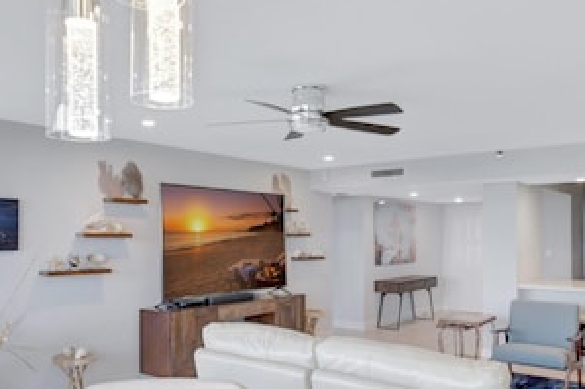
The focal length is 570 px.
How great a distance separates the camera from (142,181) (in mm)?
5378

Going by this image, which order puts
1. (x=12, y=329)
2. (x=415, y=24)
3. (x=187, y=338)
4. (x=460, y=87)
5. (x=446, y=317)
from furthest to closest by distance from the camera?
(x=446, y=317)
(x=187, y=338)
(x=12, y=329)
(x=460, y=87)
(x=415, y=24)

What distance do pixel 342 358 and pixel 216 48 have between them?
1604 mm

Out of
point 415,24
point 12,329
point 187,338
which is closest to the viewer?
point 415,24

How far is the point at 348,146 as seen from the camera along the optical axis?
571cm

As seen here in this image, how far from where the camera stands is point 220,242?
6.08 meters

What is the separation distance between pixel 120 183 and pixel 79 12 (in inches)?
148

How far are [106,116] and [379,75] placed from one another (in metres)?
1.94

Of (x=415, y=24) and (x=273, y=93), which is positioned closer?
(x=415, y=24)

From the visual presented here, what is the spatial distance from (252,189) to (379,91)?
3.30m

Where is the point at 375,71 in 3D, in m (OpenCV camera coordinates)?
(0.46, -0.68, 3.21)

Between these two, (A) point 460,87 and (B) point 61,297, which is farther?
(B) point 61,297

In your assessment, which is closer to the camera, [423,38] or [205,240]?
[423,38]

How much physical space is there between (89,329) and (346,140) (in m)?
2.89

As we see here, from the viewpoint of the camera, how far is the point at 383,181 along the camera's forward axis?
6957 mm

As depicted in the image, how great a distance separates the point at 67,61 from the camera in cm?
162

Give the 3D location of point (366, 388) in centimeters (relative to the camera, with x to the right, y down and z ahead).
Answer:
(32, 85, 249)

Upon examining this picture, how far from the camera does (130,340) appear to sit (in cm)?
521

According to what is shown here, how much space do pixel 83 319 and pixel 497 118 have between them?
381cm

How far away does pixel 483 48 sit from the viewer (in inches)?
111

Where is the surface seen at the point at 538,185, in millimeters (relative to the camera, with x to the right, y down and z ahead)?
(3009, -102, 7155)

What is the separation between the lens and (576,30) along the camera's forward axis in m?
2.58

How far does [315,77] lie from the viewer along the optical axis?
330 centimetres
